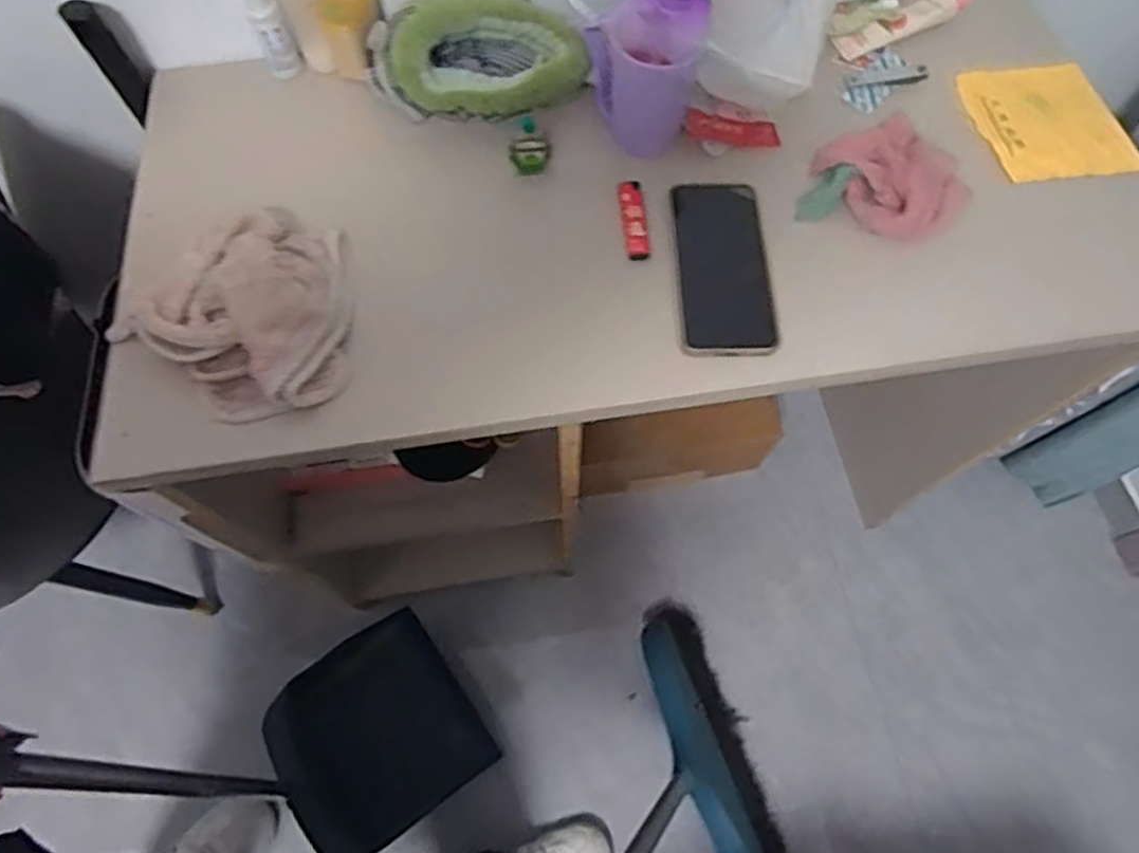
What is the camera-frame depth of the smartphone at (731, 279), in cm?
60.4
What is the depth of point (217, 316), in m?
0.532
